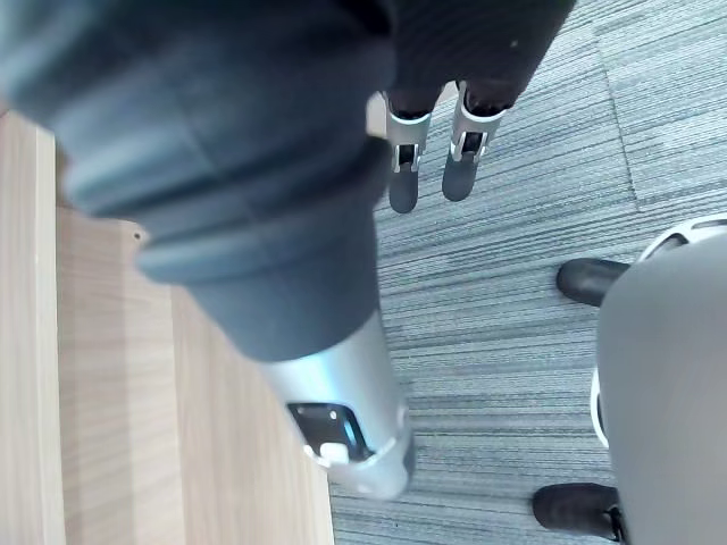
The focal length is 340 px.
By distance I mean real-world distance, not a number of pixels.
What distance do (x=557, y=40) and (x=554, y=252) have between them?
34.3cm

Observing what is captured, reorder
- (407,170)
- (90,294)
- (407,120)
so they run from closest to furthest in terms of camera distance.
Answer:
(407,120) → (407,170) → (90,294)

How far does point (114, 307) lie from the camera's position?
714 millimetres

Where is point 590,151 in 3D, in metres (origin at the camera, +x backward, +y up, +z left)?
(-0.522, 0.207, -0.361)

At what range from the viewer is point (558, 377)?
0.526 m

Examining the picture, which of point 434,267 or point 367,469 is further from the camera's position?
point 434,267

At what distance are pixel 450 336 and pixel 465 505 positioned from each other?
0.925 ft

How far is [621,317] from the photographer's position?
0.113m

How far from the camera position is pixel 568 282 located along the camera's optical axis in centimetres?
51.0

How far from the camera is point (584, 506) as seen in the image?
0.477 m

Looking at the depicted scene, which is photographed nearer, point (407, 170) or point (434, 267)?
point (407, 170)

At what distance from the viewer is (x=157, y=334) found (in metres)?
0.787

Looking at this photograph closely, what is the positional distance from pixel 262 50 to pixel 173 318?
900 mm

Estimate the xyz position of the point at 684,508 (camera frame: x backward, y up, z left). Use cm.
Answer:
(-8.3, -5.6, -8.3)

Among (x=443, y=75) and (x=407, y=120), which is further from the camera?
(x=407, y=120)

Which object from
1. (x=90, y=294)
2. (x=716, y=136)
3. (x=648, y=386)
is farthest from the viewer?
(x=90, y=294)

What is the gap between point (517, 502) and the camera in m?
0.542

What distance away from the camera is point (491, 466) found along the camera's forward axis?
1.839 ft

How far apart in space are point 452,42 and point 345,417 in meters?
0.076

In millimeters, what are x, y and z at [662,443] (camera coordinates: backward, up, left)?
(-92, -42, -84)

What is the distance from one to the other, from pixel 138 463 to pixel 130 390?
0.497 ft

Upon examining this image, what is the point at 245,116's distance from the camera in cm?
4.0

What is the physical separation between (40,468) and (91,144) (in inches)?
16.45
